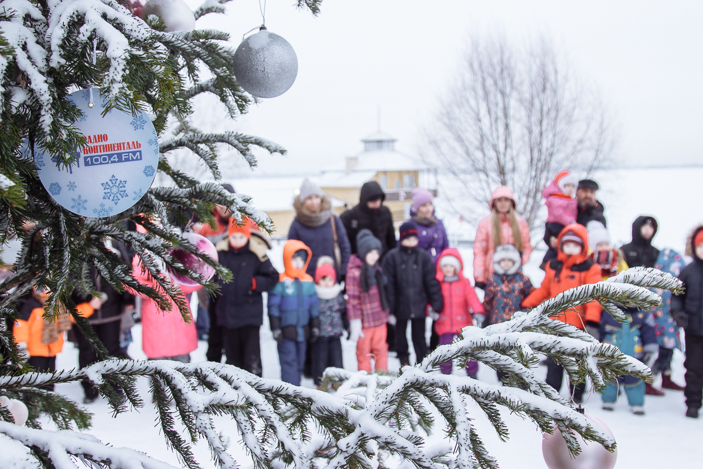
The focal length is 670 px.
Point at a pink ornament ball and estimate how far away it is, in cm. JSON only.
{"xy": [194, 260], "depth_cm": 92.2}
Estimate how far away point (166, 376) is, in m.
0.661
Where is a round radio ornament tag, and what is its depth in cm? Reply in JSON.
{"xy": [103, 161], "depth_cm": 68.8}
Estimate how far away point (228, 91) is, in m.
0.868
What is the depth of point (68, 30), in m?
0.620
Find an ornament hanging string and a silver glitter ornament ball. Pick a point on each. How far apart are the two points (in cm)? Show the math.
Ornament hanging string: at (91, 87), depth ≈ 65.7 cm
Silver glitter ornament ball: at (265, 64), depth ≈ 79.7 cm
Gap across the image ≈ 16.2 cm
Depth gap = 79.7 − 65.7 = 14.0 cm
Total distance = √(gap across the image² + depth gap²) = √(16.2² + 14.0²) = 21.4 cm
